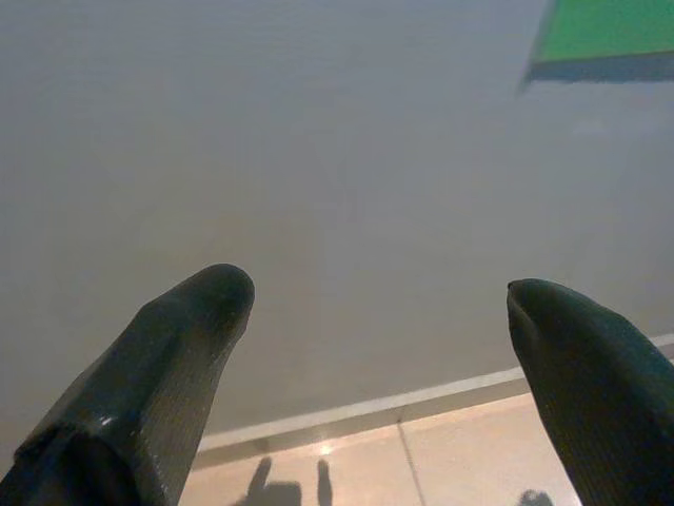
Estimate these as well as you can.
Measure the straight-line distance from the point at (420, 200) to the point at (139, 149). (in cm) distance from the point at (420, 200) to the point at (139, 149) is roughly 20 cm
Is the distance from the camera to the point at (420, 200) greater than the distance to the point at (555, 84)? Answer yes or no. yes
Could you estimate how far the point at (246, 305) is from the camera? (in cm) The z-distance from the camera to the point at (246, 305) is 10 cm.
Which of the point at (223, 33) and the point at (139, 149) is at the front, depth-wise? Looking at the point at (223, 33) and the point at (139, 149), the camera sits closer to the point at (223, 33).
